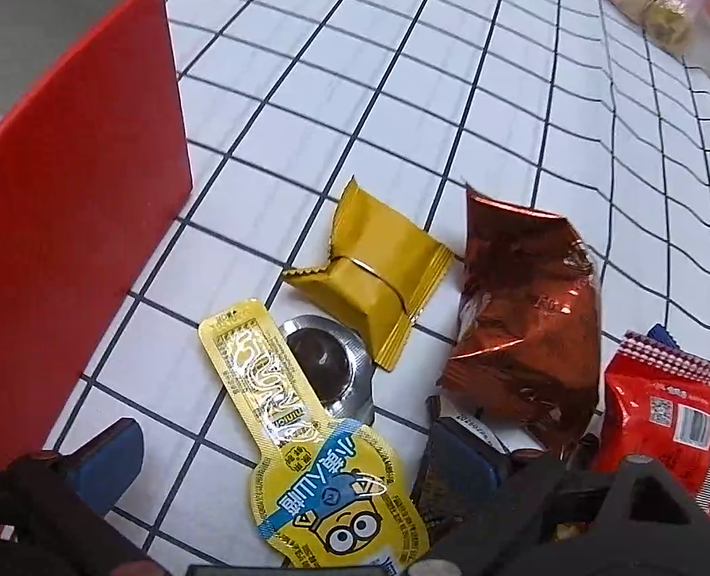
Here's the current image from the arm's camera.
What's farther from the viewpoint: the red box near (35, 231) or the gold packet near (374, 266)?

the gold packet

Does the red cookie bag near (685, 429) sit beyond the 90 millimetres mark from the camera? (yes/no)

yes

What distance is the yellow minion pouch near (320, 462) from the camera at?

164 millimetres

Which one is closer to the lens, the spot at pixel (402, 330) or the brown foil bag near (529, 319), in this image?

the brown foil bag near (529, 319)

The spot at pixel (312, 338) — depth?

181 millimetres

